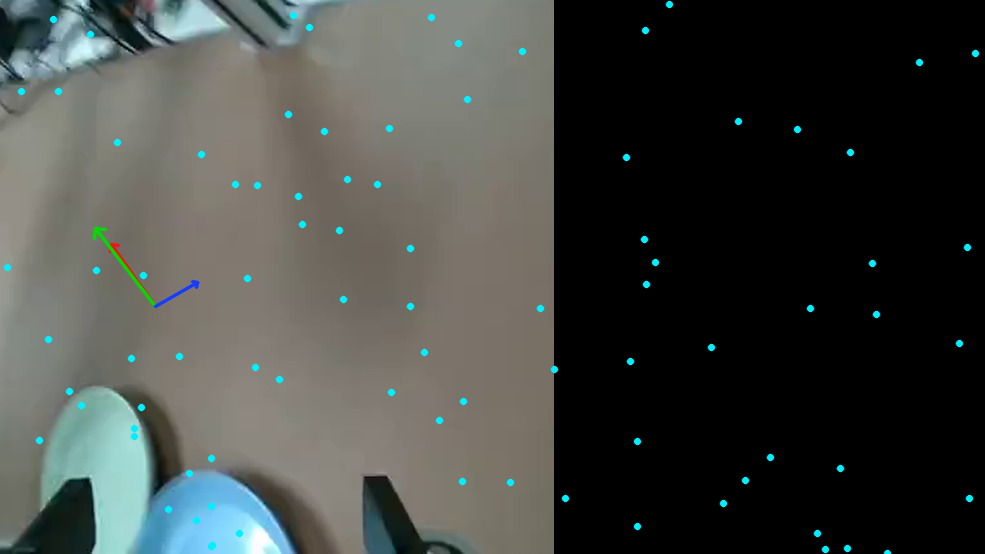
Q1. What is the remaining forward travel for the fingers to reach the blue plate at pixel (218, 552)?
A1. Roughly 25.4 cm.

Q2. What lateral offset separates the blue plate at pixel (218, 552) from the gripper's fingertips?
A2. 2.8 cm to the left.

